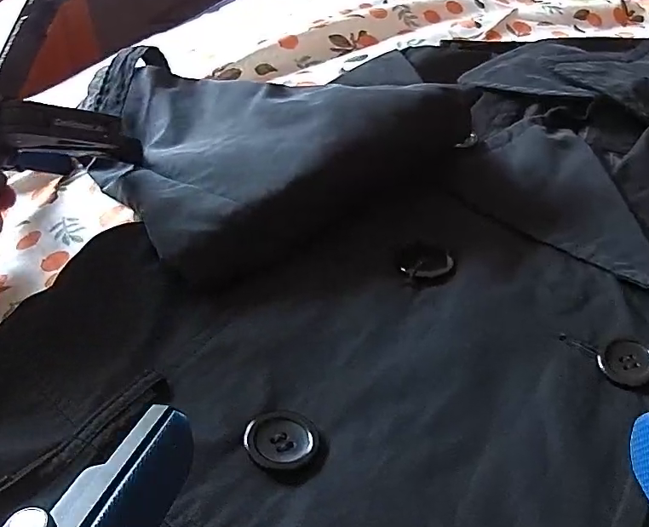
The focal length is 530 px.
> Is pixel (4, 289) nearer to the point the photo was taken from than pixel (342, 518)?
No.
> Estimate depth: pixel (150, 519). I need it in millimeters.
90 mm.
> From the camera, how far is pixel (370, 293)? I need it in millimeters.
203 mm.
> depth from camera for pixel (514, 74)
I need it in millimeters.
317 mm.
